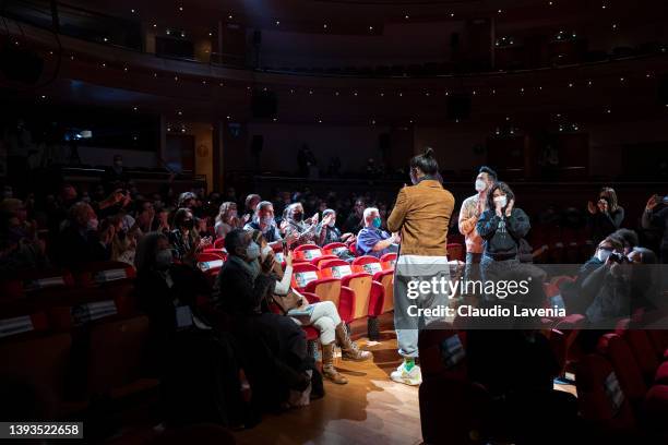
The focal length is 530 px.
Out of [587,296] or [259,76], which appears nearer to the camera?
[587,296]

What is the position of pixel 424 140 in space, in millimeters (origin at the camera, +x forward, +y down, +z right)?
(16625, -2571, 2809)

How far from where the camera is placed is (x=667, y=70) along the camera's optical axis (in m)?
11.5

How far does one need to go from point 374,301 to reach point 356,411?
1.47m

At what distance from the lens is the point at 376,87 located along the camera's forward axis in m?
14.4

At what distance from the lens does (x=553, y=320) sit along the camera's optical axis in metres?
3.61

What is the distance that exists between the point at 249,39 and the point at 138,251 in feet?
44.6

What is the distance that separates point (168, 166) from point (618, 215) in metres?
13.5

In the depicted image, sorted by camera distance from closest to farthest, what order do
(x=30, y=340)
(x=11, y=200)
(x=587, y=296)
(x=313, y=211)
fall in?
(x=30, y=340)
(x=587, y=296)
(x=11, y=200)
(x=313, y=211)

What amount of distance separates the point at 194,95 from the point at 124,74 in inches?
74.3

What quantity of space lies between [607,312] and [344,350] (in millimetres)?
1911

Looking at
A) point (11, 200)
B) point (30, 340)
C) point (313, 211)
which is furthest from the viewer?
point (313, 211)

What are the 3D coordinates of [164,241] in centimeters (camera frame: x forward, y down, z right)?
(319, 11, -102)

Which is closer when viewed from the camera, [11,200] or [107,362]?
[107,362]

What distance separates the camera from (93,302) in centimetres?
323

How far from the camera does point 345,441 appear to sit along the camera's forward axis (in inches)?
113

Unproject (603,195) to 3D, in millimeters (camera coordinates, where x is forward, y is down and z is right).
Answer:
(6605, -331, 3335)

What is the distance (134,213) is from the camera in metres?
7.13

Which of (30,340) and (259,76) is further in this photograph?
(259,76)

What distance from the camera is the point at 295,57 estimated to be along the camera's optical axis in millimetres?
16594

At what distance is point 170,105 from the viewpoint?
14.0 meters

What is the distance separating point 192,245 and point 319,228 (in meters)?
1.93

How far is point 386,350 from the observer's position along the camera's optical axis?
14.6 feet
